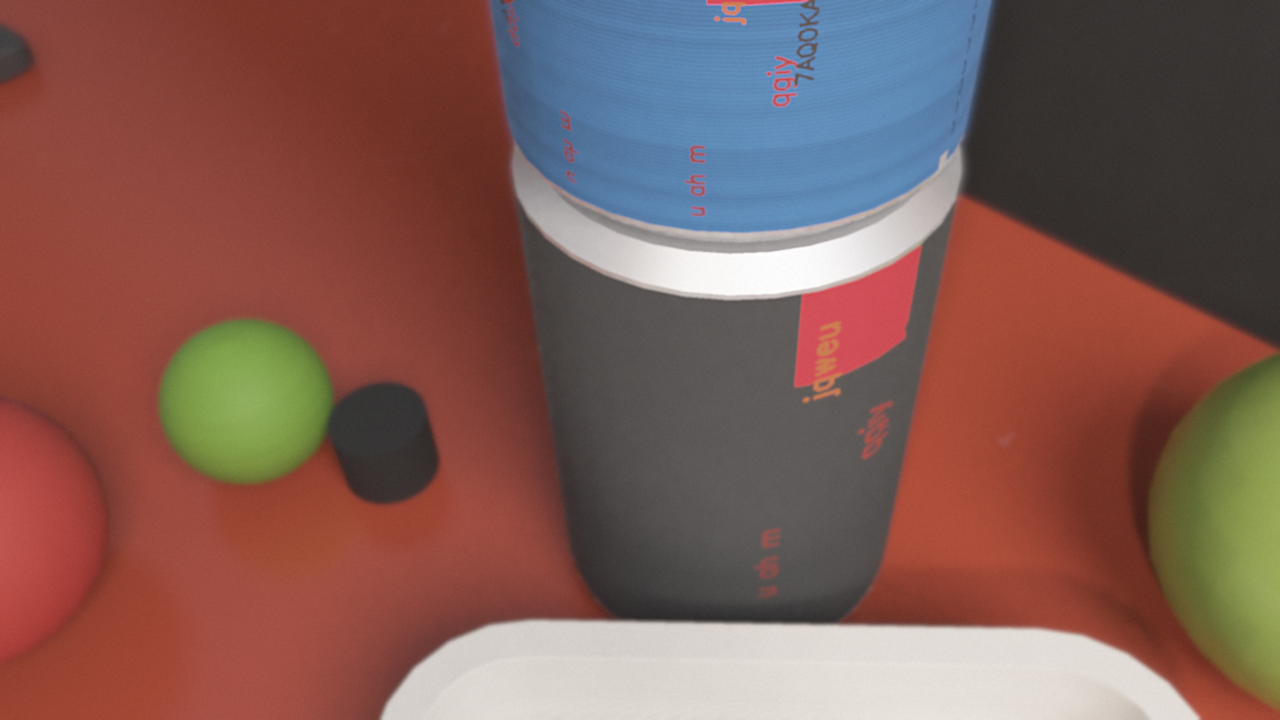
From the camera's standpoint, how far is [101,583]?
0.25m

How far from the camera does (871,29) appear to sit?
133mm

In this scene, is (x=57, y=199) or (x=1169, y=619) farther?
(x=57, y=199)

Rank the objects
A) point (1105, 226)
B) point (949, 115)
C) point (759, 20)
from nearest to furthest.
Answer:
point (759, 20), point (949, 115), point (1105, 226)

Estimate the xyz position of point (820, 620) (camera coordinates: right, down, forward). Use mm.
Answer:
(37, 54, 226)

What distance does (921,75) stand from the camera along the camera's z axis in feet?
0.47

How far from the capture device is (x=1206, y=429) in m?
0.20

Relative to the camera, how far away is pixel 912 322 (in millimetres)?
177

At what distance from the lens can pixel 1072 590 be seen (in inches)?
9.49

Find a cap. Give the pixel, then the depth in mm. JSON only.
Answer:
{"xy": [384, 442], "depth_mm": 255}

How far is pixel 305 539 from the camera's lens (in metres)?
0.26

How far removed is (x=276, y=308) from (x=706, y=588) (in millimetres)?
170

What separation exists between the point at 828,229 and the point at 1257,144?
0.35 metres

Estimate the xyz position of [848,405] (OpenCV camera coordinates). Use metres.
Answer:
(0.034, 0.007, 0.179)

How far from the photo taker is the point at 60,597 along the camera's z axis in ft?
0.74

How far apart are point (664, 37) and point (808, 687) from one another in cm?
12.3

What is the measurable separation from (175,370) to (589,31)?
0.517ft

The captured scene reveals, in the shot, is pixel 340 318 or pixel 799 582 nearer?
pixel 799 582
